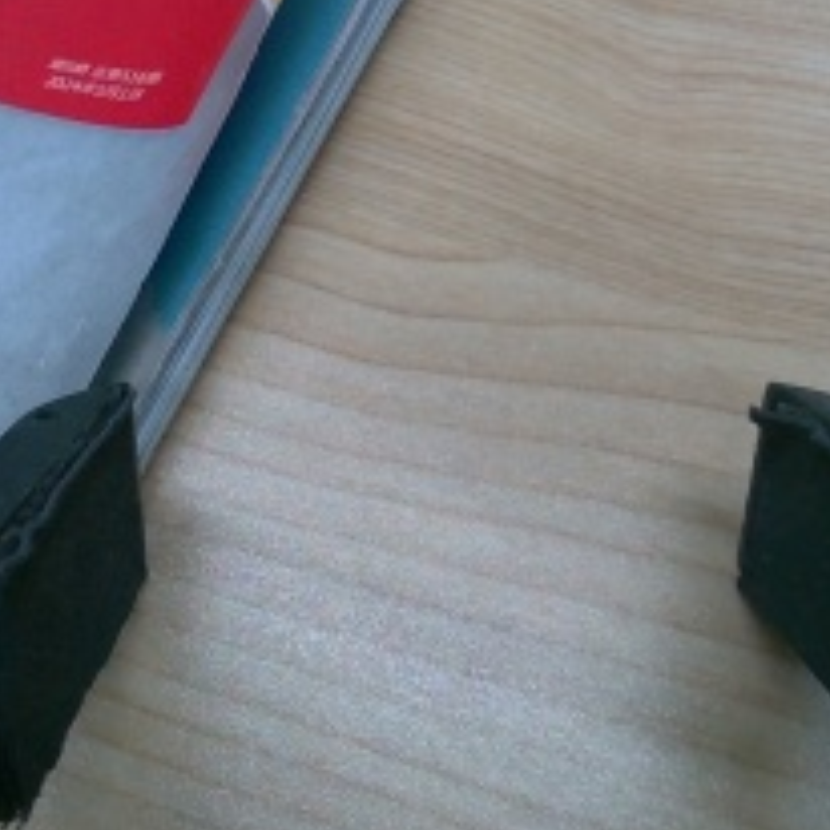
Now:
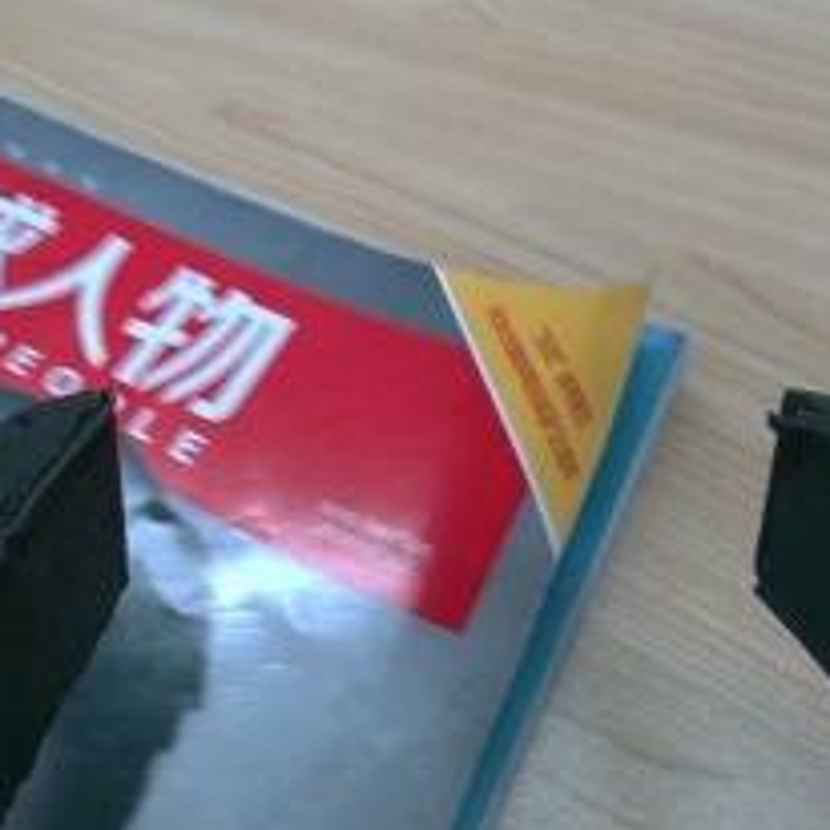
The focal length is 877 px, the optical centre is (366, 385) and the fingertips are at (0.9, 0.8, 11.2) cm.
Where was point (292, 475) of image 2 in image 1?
[20, 42]
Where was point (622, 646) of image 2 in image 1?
[373, 167]
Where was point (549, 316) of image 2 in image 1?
out of view
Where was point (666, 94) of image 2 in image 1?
out of view
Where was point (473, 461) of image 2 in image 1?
out of view
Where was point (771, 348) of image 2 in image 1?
out of view
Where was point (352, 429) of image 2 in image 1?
out of view
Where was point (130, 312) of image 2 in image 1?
out of view
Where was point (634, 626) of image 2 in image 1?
[386, 150]
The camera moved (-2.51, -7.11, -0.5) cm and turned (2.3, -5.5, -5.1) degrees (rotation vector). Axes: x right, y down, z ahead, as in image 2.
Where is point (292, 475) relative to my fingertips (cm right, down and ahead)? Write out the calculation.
In image 1: (20, 42)
Lens distortion: small
With the camera's turn undone = (20, 42) rotated by (-2.3, 5.5, 5.1) degrees = (147, 67)
Parallax in y = 67 - 475 = -408 px
Pixels from centre = 67 - 385 = -318 px
Depth = (focal length × move down - pixels from centre × move ahead) / parallax = (877 × (-7.11) - (-318) × (-0.5)) / (-408) = (-6235.47 - 159) / (-408) = -6394.47 / (-408) = 15.7 cm
Right of the camera = (x - centre x) × depth / focal length = (292 - 366) × 15.7 / 877 = -1.3 cm
Down from the camera = (y - centre y) × depth / focal length = (475 - 385) × 15.7 / 877 = 1.6 cm
Offset = (right, down, depth) - fingertips = (-1.3, 1.6, 15.7) - (0.9, 0.8, 11.2) = (-2.2, 0.8, 4.5) cm
If I closed now, would that point be between the fingertips? no
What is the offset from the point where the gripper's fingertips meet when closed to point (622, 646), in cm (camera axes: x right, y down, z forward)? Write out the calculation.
In image 1: (373, 167)
Lens distortion: small
With the camera's turn undone = (373, 167) rotated by (-2.3, 5.5, 5.1) degrees = (475, 208)
Parallax in y = 208 - 646 = -438 px
Pixels from centre = 208 - 385 = -177 px
Depth = (focal length × move down - pixels from centre × move ahead) / parallax = (877 × (-7.11) - (-177) × (-0.5)) / (-438) = (-6235.47 - 88.5) / (-438) = -6323.97 / (-438) = 14.4 cm
Right of the camera = (x - centre x) × depth / focal length = (622 - 366) × 14.4 / 877 = 4.2 cm
Down from the camera = (y - centre y) × depth / focal length = (646 - 385) × 14.4 / 877 = 4.3 cm
Offset = (right, down, depth) - fingertips = (4.2, 4.3, 14.4) - (0.9, 0.8, 11.2) = (3.3, 3.5, 3.2) cm
If I closed now, would that point be between the fingertips? no
